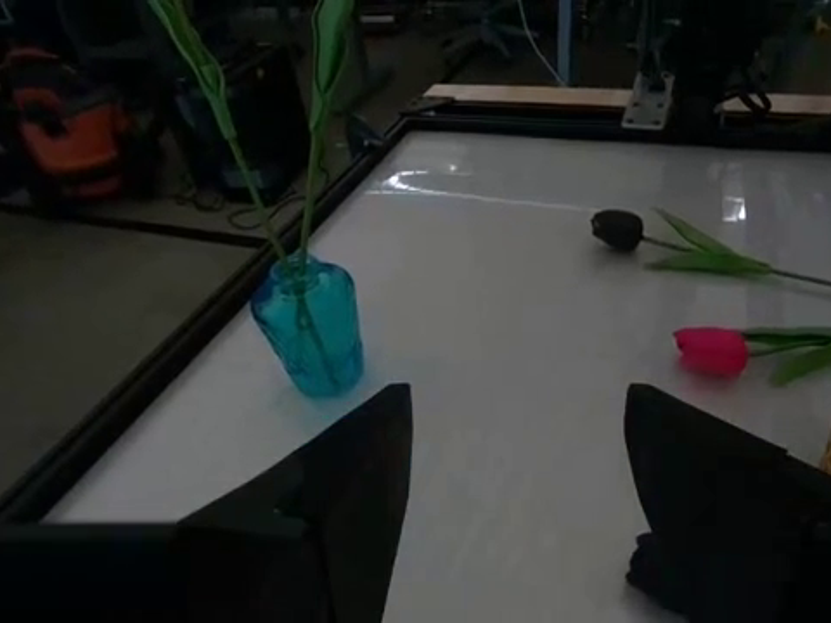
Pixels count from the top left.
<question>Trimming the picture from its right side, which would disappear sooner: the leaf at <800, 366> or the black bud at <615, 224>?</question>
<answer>the leaf</answer>
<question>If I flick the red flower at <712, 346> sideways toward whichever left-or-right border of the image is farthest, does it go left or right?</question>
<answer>left</answer>
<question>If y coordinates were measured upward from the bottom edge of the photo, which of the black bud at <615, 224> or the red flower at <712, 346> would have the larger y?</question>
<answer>the black bud</answer>
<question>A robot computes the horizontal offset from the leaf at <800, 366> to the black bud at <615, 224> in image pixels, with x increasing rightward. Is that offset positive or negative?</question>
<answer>negative</answer>
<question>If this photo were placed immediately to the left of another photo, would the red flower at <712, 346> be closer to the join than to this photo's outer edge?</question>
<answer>yes</answer>
